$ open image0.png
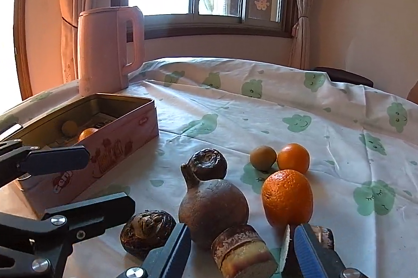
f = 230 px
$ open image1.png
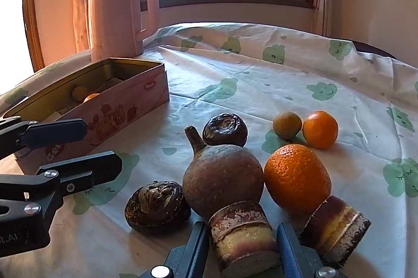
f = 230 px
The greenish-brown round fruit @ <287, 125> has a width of 0.027 m.
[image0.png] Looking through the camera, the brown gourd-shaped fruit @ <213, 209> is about 0.136 m away.
